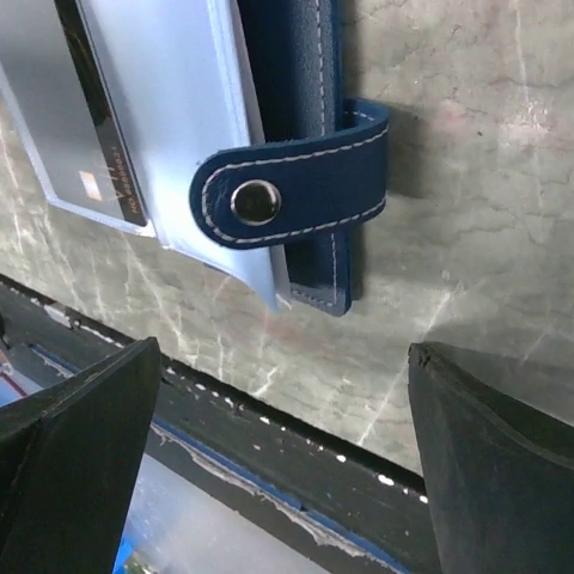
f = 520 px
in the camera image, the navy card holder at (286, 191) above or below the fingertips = above
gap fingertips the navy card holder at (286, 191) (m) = 0.060
